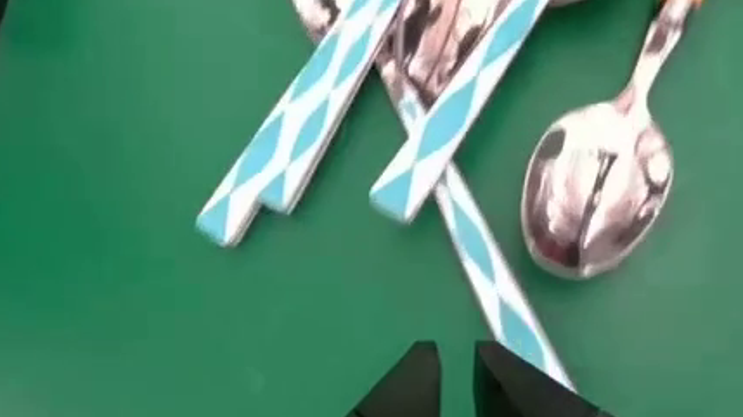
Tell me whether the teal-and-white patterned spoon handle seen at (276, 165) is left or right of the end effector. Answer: For the teal-and-white patterned spoon handle seen at (276, 165), it's left.
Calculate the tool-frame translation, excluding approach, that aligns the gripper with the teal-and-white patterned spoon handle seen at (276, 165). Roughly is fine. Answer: The in-plane displacement from the gripper axis to the teal-and-white patterned spoon handle seen at (276, 165) amounts to 5 centimetres left and 2 centimetres up.
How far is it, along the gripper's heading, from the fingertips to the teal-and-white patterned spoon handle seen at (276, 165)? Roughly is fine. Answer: 10 centimetres ahead.
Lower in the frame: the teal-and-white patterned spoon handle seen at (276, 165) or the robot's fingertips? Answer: The robot's fingertips are lower in the frame.
